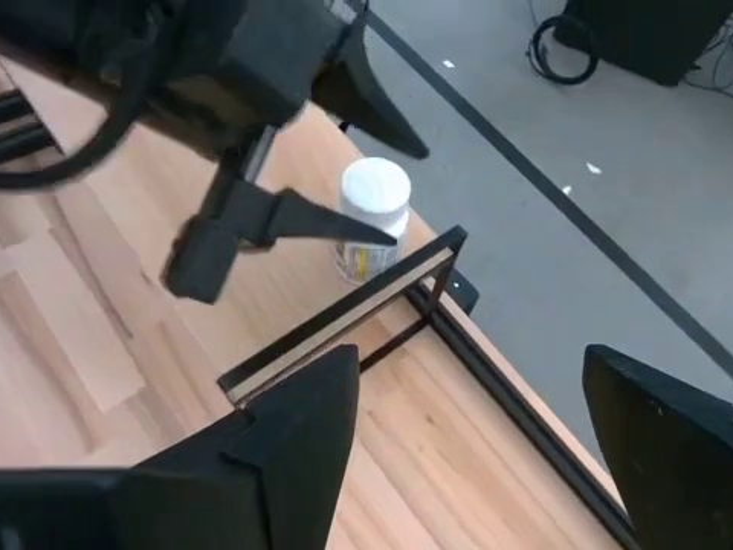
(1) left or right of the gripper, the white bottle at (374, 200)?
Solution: Left.
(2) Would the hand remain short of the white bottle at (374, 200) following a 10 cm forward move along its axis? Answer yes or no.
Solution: Yes.
